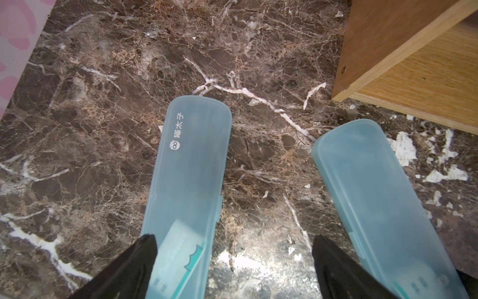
gripper has to go right for the teal case at 185,199? Answer: no
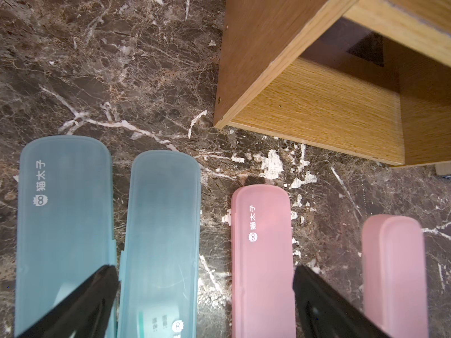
gripper has to go right for the teal case at 160,254? Answer: no
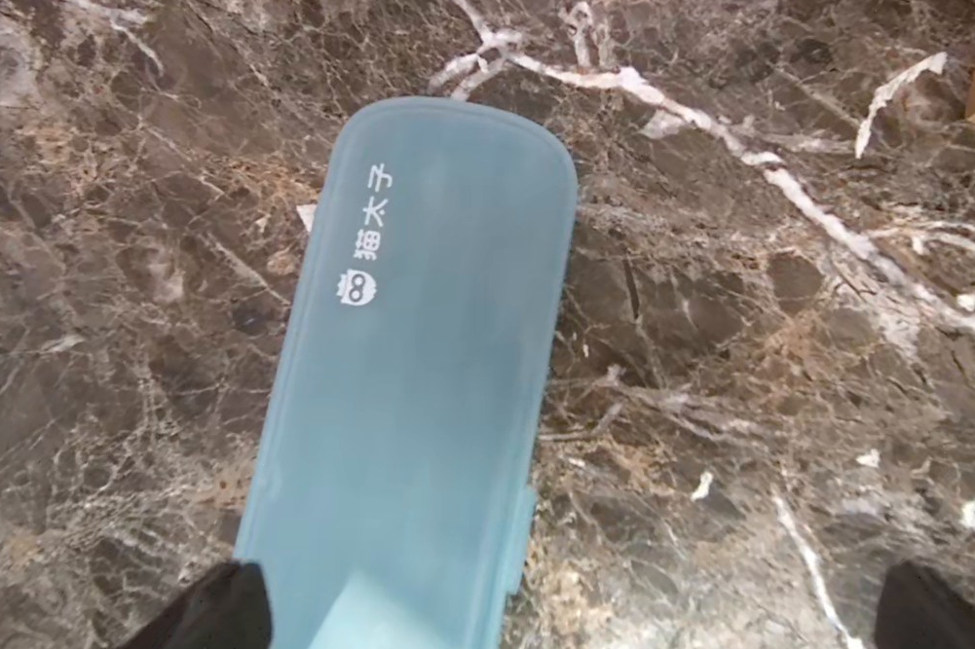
gripper has to go right for the teal case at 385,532? Answer: no
